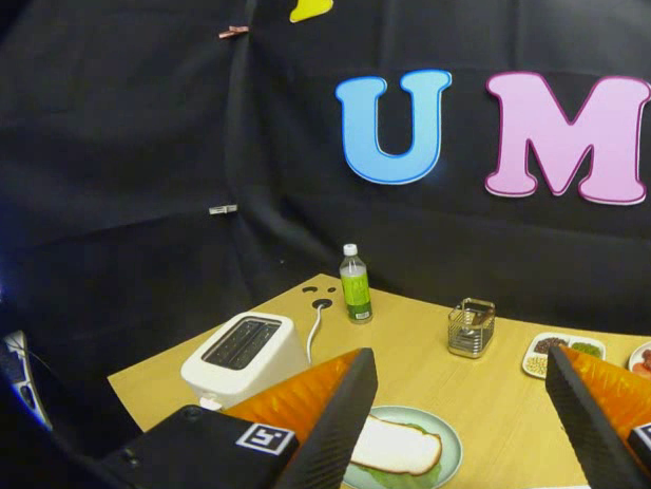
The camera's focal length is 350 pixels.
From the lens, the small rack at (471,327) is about 23.7 inches away.
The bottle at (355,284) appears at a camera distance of 31.3 inches.
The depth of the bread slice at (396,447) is 16.0 inches.
